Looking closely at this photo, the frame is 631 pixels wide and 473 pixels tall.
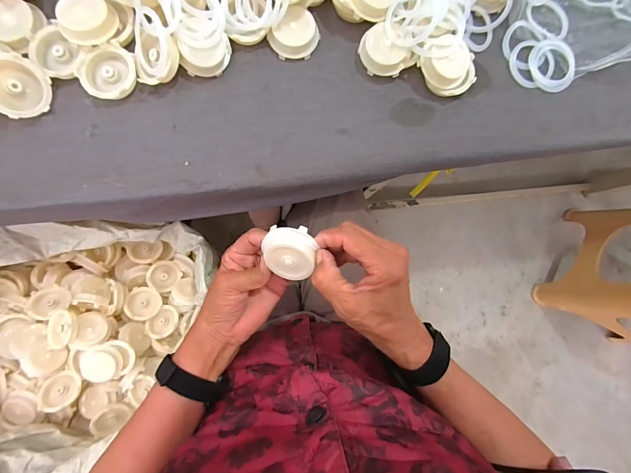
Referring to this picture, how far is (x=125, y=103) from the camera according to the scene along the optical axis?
36.3 cm

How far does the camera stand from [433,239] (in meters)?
1.089

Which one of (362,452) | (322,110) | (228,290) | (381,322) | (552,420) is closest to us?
(362,452)

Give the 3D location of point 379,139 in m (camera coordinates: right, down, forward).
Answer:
(0.075, -0.114, 0.385)

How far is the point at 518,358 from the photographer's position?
1.098 m

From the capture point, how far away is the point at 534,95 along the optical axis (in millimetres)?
407

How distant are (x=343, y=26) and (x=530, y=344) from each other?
116.5 centimetres

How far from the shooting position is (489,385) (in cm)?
108.2

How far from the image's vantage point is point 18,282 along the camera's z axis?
556mm

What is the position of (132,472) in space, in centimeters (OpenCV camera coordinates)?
(-16.6, 21.3, 29.7)

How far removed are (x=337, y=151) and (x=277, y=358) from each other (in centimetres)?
24.8

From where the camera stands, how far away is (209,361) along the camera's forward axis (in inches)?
13.52

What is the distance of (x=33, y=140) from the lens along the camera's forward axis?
13.90 inches

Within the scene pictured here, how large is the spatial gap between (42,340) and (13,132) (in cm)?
33.4

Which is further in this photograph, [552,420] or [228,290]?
[552,420]

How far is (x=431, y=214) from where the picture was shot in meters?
1.084

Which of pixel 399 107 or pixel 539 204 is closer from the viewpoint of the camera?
pixel 399 107

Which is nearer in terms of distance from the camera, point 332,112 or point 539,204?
point 332,112

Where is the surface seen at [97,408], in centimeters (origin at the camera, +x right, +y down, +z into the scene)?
(-35.3, 27.9, 53.2)

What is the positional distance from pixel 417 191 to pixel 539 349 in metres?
0.947

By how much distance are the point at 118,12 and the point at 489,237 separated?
113.4 cm

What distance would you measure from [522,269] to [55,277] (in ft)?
4.221

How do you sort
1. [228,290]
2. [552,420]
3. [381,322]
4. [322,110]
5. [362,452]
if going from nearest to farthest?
[362,452]
[381,322]
[228,290]
[322,110]
[552,420]
